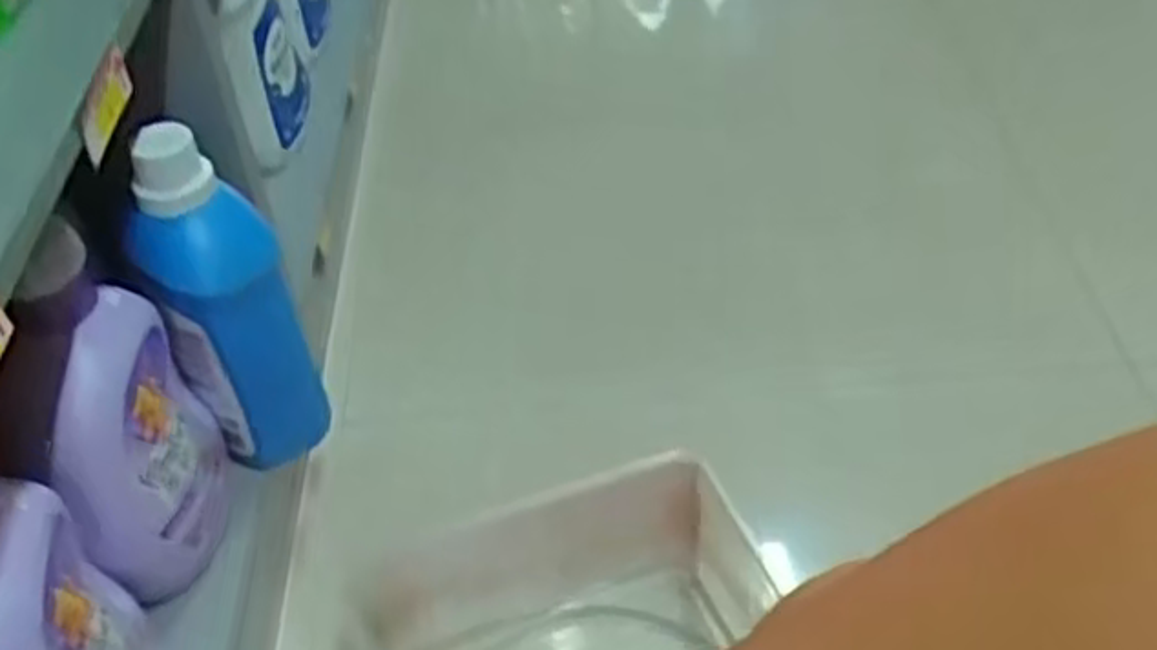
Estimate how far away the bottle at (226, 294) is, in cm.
96.3
